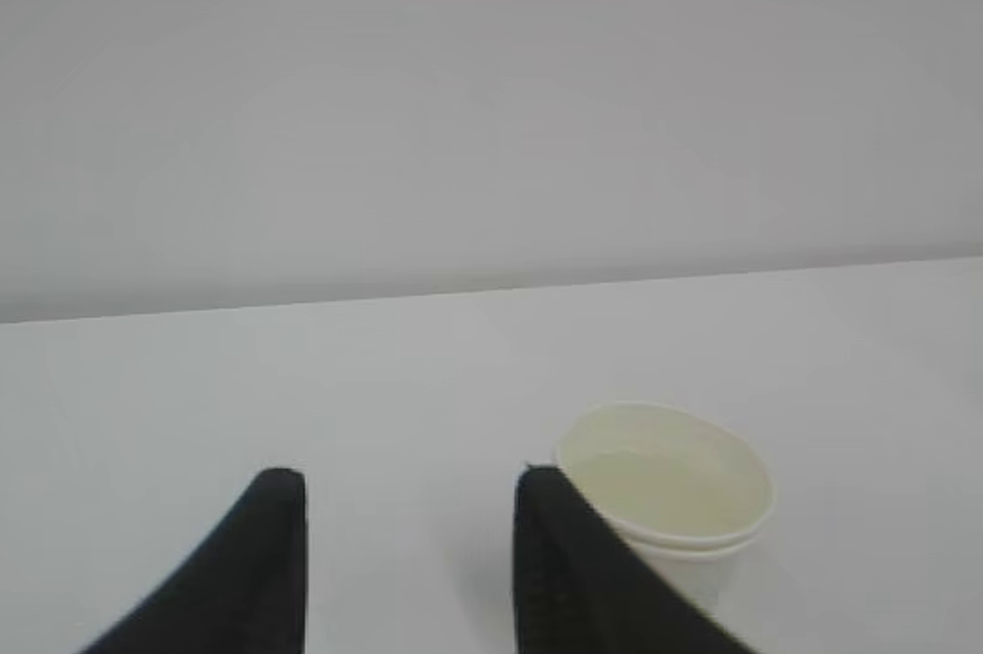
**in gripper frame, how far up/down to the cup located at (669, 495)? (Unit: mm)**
104 millimeters down

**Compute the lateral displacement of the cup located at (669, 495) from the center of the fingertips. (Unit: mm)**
92 millimeters right

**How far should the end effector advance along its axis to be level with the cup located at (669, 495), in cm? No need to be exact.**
17 centimeters

